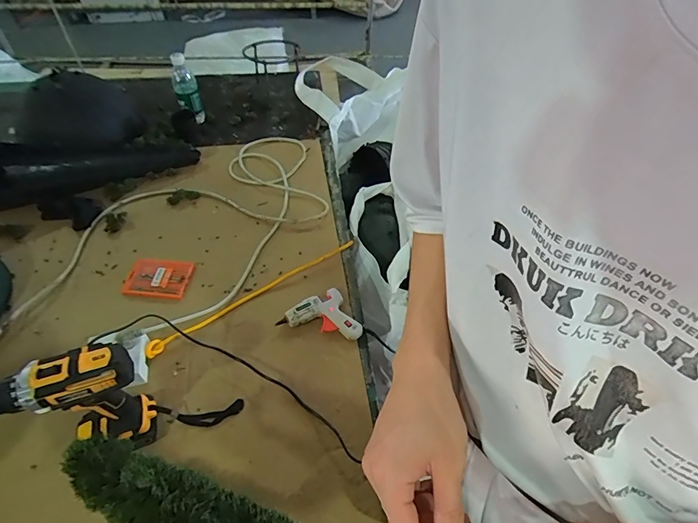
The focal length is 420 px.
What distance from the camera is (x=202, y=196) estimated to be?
1053 mm

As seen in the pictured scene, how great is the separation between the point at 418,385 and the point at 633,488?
0.163m

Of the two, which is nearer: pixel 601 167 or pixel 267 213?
pixel 601 167

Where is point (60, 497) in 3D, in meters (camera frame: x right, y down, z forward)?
(-0.426, 0.348, 0.613)

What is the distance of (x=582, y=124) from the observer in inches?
8.20

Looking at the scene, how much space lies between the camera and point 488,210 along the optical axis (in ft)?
0.948

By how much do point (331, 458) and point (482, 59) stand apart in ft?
1.942

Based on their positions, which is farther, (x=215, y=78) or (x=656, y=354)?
(x=215, y=78)

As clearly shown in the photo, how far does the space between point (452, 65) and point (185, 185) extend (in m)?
0.939

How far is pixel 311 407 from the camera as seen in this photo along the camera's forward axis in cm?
70.3

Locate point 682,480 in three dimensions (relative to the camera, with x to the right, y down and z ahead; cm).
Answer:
(21.4, 14.1, 26.7)

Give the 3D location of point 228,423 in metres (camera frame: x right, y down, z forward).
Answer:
(-0.197, 0.265, 0.680)

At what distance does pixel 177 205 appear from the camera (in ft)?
3.425

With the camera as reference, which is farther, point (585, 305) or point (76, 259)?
point (76, 259)

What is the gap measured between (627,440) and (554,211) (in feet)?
0.561

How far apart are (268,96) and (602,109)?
129.1 centimetres

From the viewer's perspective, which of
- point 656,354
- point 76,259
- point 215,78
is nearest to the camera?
point 656,354

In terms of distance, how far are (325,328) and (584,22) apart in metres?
0.643

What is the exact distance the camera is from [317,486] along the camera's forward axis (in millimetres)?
619

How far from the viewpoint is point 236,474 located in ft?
2.076

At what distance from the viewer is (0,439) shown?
0.661 m

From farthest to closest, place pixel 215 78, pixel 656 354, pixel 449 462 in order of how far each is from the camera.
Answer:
pixel 215 78
pixel 449 462
pixel 656 354

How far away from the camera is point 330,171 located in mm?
1108
